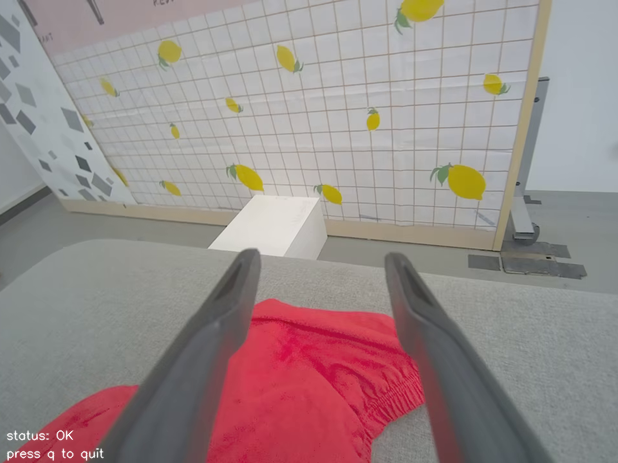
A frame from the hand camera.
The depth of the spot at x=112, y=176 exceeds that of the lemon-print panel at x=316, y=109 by 18.0 in.
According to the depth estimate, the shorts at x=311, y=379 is 8.7 in from the camera.
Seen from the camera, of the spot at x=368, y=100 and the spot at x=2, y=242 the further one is the spot at x=2, y=242.
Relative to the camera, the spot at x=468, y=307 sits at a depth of 11.4 in.
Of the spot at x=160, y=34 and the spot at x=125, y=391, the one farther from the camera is the spot at x=160, y=34.
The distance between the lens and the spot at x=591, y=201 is 31.6 in.
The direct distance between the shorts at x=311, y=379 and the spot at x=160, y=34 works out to 34.0 in.
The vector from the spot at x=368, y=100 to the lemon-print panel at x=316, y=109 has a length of 4.9 in.
